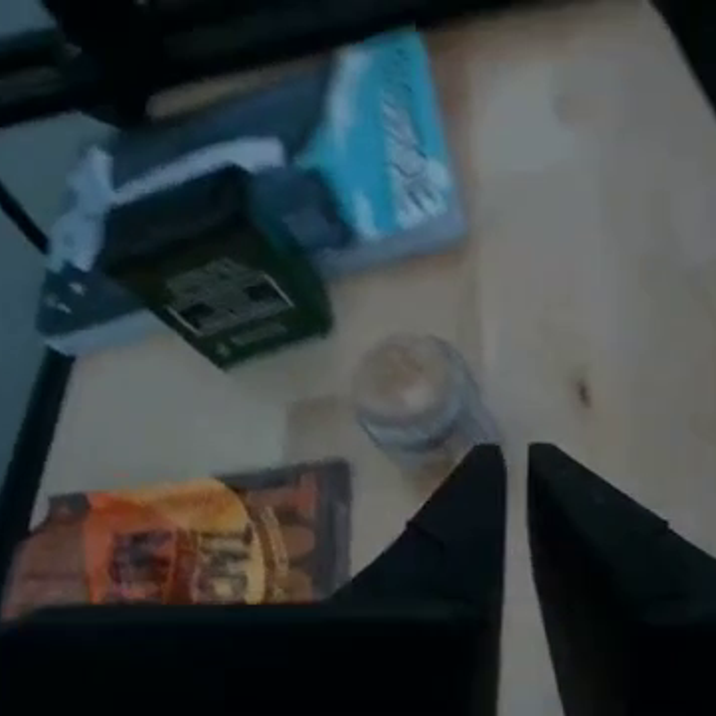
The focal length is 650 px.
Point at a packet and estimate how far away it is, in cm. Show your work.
Location: (178, 537)
Edges: (13, 562), (347, 528)
Apparent size = √((347 - 13)² + (562 - 528)²) = 336 px
True size ≈ 12.5 cm
Depth = focal length · true size / apparent size = 650 · 12.5 / 336 = 24.2 cm
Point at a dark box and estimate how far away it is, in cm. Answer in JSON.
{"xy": [219, 289], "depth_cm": 25.1}
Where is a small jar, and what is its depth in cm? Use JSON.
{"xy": [408, 398], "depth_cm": 19.7}
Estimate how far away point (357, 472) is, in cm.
25.6
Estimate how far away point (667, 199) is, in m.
0.28
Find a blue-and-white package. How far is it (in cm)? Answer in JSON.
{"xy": [388, 138], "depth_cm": 32.1}
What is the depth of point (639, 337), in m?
0.26
